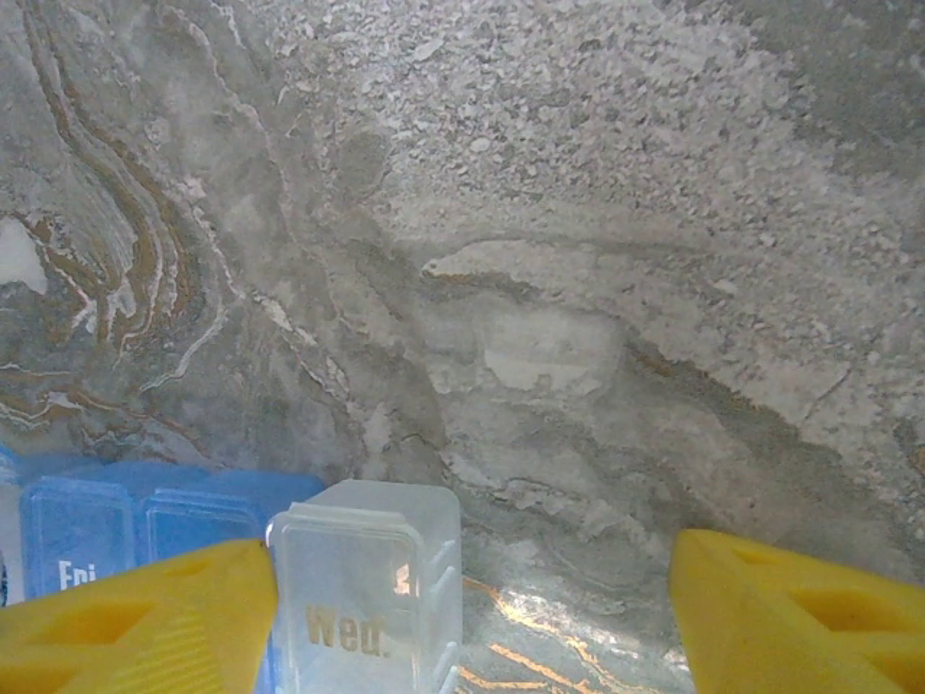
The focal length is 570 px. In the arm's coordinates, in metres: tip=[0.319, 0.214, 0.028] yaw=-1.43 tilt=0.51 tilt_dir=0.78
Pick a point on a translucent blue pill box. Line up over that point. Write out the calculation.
Translucent blue pill box: at (158, 521)
Where the gripper would land: (493, 533)
Error right in the picture ≈ -0.058 m
Error up in the picture ≈ 0.004 m
Picture right, in the arm's axes = (cos(yaw), sin(yaw)) = (cos(-1.43), sin(-1.43)) = (0.140, -0.990)
Picture up, in the arm's axes = (-sin(yaw), cos(yaw)) = (0.990, 0.140)
Move = error right × picture right + error up × picture up = -0.058 × (0.140, -0.990) + 0.004 × (0.990, 0.140) = (-0.004, 0.058) m
Goal = tip + move = (0.319, 0.214) + (-0.004, 0.058) = (0.315, 0.272) m
Distance to move = √((-0.004)² + 0.058²) = 0.058 m
Lined up already (within 0.02 m)? 0.058 ≥ 0.02, so no
